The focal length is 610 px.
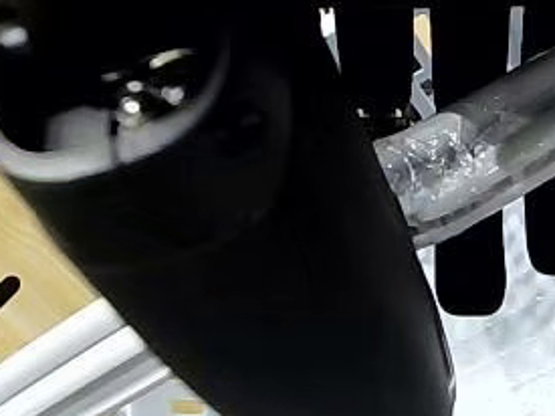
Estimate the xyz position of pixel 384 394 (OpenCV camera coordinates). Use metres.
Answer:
(0.015, 0.026, 0.085)

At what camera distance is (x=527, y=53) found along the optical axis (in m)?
0.097

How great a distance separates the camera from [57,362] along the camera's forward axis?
14.1 cm

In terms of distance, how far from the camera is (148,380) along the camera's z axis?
0.438 feet

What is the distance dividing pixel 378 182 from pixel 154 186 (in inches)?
1.00

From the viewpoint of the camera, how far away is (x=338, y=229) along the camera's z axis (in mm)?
69

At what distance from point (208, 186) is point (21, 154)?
17mm

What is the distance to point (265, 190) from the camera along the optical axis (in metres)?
0.064

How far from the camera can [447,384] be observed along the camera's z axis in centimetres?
9.2

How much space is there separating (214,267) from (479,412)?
362mm

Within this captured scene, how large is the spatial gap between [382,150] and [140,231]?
4.6cm

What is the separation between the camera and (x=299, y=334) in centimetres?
7.6

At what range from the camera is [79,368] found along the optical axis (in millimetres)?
138

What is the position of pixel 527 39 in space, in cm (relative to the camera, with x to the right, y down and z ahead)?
(4.1, -2.9, 9.5)

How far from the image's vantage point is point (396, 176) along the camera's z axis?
0.098 meters

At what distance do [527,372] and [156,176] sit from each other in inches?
14.73

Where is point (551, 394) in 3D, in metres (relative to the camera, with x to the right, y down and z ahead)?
(0.171, 0.119, 0.359)
